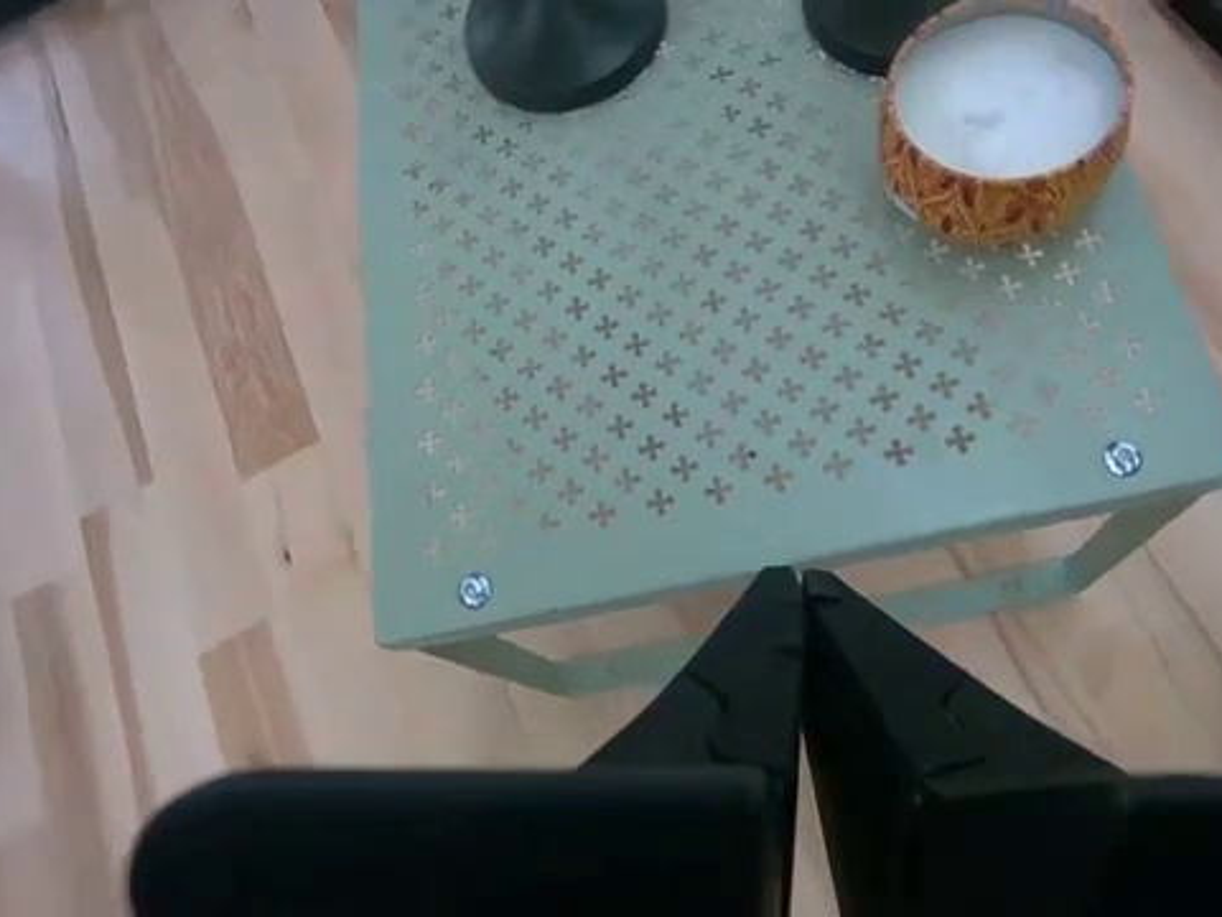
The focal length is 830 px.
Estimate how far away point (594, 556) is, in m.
0.218
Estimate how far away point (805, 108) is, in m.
0.252
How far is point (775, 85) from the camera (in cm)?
25.7
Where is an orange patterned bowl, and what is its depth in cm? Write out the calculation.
Location: (1006, 110)
Endpoints: (882, 122), (1129, 122)
Apparent size = 1129 - 882 = 247 px
True size: about 5.8 cm
Depth = focal length * true size / apparent size = 830 * 5.8 / 247 = 19.5 cm
